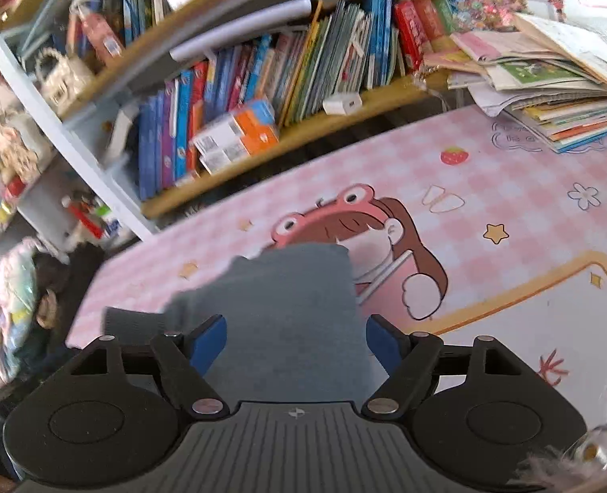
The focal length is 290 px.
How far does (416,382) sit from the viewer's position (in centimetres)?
6.6

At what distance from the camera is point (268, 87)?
47.7 centimetres

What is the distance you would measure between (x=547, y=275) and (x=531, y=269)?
1.6 cm

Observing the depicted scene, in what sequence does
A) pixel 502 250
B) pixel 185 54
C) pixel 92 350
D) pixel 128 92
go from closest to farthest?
pixel 92 350 → pixel 502 250 → pixel 185 54 → pixel 128 92

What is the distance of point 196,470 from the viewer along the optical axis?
0.123 feet

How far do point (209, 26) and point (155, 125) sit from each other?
226mm

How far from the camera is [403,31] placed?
0.395m

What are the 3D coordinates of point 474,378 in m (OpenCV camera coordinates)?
(0.045, 0.034, 0.063)

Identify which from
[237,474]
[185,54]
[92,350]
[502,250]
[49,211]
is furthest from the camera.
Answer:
[49,211]

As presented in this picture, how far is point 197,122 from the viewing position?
0.504 metres

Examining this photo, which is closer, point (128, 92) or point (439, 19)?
point (439, 19)

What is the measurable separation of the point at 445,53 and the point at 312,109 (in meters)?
0.261

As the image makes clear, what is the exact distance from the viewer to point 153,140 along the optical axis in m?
0.533

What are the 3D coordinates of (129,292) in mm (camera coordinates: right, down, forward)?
(-319, 85, 477)

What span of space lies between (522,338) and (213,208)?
0.507 metres

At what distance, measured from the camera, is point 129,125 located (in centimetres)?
46.1

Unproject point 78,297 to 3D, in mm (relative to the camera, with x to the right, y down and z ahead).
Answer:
(-540, 123, 562)

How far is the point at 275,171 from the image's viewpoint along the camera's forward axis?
54.9cm

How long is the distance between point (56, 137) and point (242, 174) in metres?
0.406

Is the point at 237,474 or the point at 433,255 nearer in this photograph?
the point at 237,474

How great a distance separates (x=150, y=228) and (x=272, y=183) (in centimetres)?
30.6

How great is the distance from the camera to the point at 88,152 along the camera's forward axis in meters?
0.468

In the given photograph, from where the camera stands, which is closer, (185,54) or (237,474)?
(237,474)
